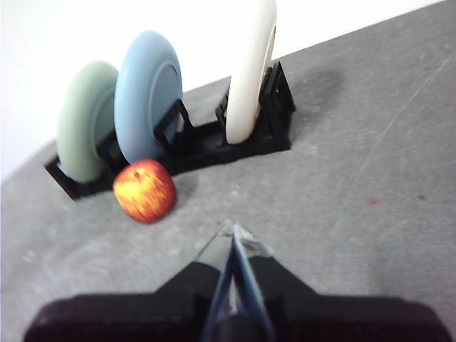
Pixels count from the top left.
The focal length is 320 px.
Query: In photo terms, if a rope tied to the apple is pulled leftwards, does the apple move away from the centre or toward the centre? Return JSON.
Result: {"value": "away from the centre"}
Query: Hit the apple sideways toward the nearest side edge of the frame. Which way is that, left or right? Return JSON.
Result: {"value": "left"}
